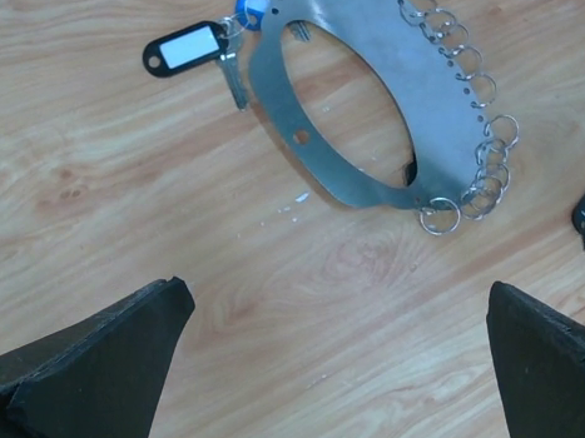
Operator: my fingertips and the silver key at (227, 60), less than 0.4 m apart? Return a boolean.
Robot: true
